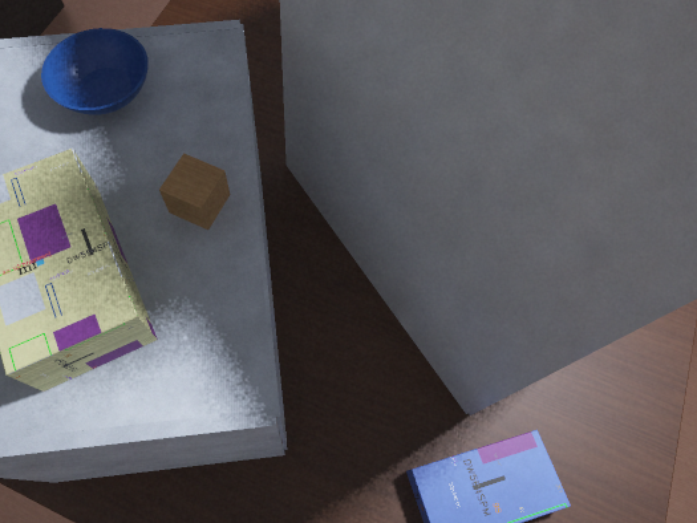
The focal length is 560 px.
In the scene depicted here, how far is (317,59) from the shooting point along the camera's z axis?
23.17 inches

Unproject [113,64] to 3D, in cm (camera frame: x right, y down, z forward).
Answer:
(-24.6, -20.7, 56.4)

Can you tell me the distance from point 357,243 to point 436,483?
1.050 ft

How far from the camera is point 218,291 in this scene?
1.582ft

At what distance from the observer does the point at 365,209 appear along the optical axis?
69.1 cm

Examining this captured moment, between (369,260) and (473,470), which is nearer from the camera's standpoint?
(473,470)

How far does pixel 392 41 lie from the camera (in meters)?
0.454

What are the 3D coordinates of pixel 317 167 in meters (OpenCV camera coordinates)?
(-0.042, -0.129, 0.765)

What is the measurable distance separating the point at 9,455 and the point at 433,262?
1.395 ft

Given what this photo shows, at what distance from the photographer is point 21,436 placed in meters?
0.422

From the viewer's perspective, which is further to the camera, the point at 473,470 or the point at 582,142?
the point at 473,470

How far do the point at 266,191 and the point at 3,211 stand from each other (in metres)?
0.471

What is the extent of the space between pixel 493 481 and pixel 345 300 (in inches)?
11.61

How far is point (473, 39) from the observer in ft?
1.224

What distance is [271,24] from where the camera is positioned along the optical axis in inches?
39.59

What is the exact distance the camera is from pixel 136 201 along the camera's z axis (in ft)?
1.675
